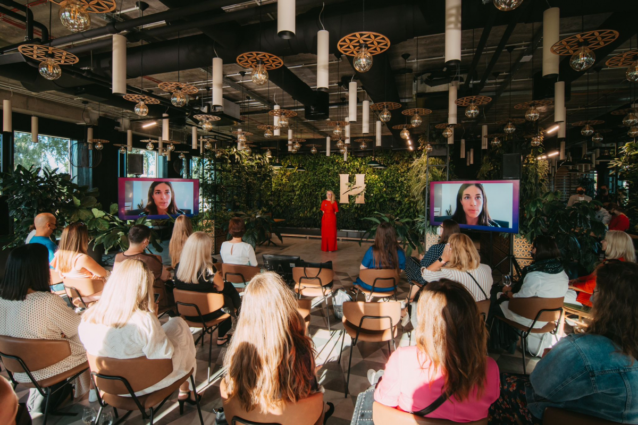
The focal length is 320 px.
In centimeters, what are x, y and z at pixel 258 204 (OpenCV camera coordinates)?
(-192, -26, 1020)

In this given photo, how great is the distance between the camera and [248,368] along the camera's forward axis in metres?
1.37

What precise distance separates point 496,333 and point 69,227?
451 centimetres

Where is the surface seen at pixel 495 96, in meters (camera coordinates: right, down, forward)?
(3.34, -2.20, 6.08)

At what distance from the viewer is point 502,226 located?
16.3 feet

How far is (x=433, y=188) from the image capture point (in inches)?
228

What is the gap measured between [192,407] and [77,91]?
5.36 meters

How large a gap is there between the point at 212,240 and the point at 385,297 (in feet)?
17.7

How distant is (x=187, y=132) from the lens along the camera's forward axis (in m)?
11.0

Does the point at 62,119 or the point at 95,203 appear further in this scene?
the point at 62,119

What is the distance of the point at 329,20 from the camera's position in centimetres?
332

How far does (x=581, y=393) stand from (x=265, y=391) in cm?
134

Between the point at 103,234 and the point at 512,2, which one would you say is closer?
the point at 512,2

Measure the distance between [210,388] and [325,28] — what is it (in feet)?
11.9

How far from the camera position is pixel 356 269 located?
7.03 metres

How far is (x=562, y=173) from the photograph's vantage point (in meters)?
14.5

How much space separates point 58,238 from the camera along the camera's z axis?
7.16m

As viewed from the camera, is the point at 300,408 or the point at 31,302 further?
the point at 31,302

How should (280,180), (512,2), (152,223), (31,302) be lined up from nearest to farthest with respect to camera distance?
1. (512,2)
2. (31,302)
3. (152,223)
4. (280,180)

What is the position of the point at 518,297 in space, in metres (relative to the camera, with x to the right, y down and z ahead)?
(1.72, 0.74, 2.78)

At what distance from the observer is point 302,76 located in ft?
20.3

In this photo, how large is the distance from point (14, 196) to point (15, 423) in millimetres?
5103

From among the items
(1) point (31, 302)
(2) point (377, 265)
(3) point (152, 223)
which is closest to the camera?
(1) point (31, 302)
